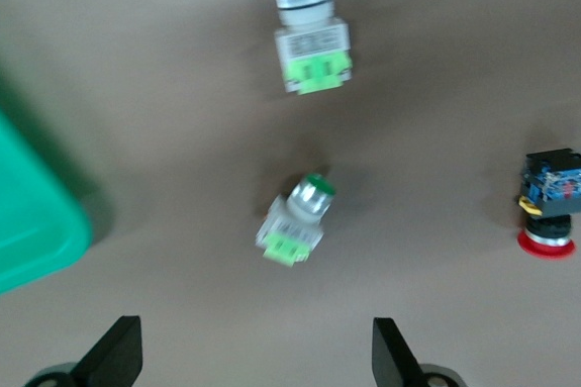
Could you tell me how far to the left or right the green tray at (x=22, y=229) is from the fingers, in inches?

Left: 7.3 in.

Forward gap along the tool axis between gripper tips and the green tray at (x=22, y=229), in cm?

13.0 cm.

